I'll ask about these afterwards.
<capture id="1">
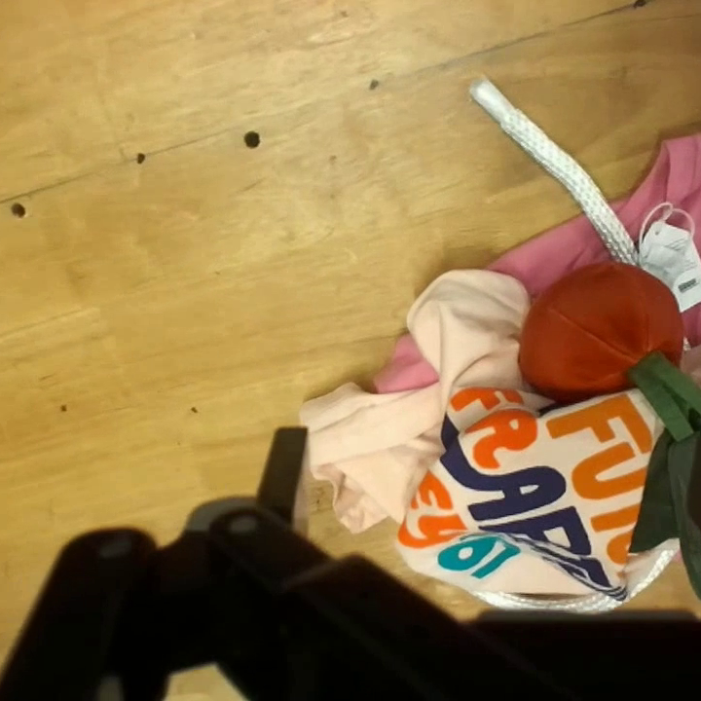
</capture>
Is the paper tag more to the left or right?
Right
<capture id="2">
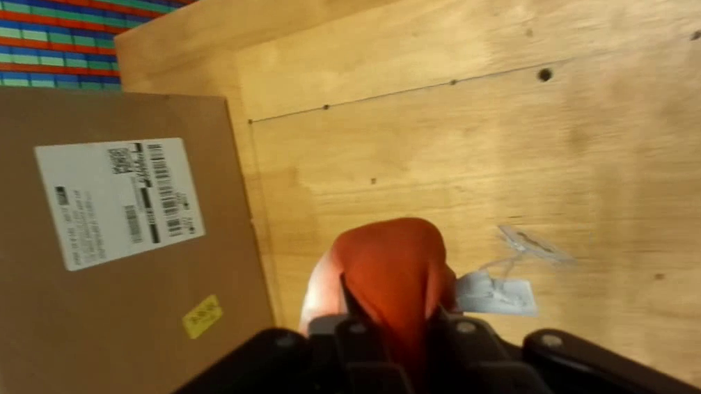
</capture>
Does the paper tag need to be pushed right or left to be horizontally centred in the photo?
Right
